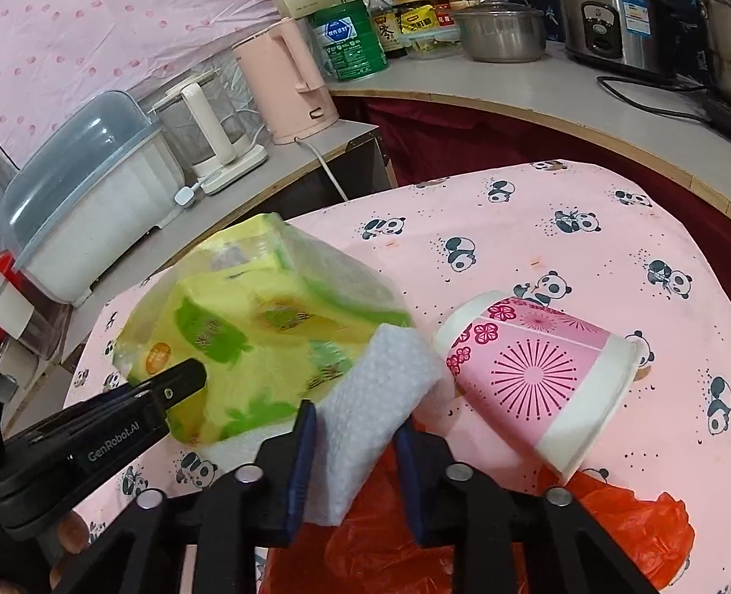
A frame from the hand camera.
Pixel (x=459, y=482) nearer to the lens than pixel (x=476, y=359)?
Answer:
yep
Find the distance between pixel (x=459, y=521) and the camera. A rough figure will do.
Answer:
approximately 6 centimeters
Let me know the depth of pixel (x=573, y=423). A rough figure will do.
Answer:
approximately 9 centimeters
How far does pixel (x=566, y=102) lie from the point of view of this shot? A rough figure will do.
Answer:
approximately 30 centimeters
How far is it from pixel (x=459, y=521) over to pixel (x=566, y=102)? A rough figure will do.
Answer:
approximately 43 centimeters
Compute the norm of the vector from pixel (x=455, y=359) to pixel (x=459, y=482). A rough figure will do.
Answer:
approximately 7 centimeters
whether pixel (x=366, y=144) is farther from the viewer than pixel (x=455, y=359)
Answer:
yep
